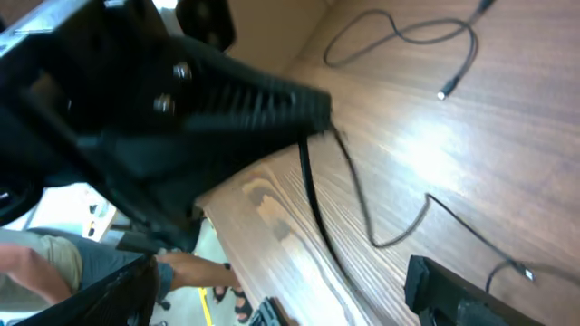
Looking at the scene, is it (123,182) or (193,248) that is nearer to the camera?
(123,182)

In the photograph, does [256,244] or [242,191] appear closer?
[256,244]

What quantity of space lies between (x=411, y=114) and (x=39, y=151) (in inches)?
20.16

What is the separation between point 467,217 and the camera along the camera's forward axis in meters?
0.397

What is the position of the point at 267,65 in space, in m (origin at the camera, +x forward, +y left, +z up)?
(0.794, 0.052, 0.262)

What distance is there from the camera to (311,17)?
2.589 ft

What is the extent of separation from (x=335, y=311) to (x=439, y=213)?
23.1 cm

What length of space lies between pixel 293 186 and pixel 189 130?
1.824ft

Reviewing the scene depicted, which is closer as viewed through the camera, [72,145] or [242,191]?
[72,145]

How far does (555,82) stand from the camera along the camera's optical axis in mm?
380

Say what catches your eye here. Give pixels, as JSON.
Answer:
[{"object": "cables", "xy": [442, 93]}]

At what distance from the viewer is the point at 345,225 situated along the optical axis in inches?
20.67

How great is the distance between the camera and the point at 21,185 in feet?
0.399

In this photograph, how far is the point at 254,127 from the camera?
107 millimetres

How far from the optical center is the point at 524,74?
1.337 feet

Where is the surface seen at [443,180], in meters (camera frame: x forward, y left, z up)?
(0.434, -0.233, -0.027)

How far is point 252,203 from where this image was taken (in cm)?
73.0

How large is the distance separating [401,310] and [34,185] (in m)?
0.444
